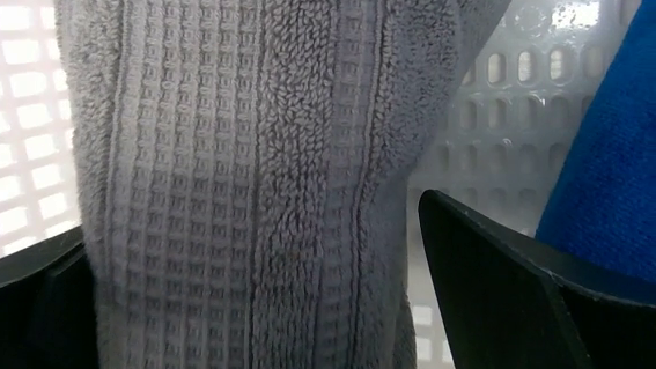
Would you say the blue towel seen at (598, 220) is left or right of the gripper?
right

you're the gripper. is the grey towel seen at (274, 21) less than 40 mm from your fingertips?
nope

